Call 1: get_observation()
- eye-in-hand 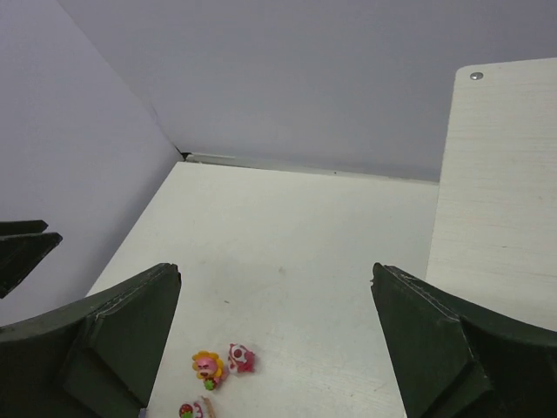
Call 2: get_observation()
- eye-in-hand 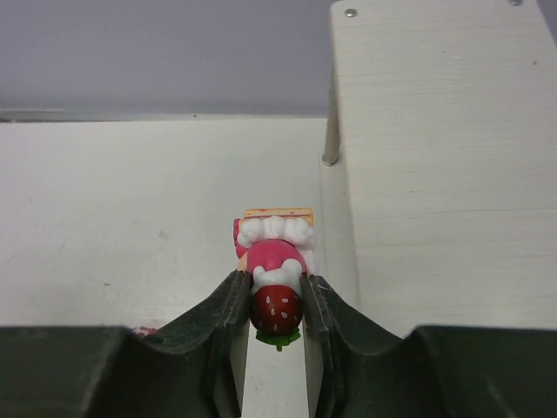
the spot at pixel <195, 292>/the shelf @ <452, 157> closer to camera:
shelf @ <452, 157>
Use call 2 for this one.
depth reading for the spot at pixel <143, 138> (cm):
71.8
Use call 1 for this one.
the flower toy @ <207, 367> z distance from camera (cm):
57.5
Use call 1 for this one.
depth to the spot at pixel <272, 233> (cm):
76.3
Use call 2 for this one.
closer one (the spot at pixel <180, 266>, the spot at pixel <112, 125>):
spot at pixel <180, 266>
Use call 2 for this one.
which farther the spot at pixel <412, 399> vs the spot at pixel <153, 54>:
spot at pixel <153, 54>
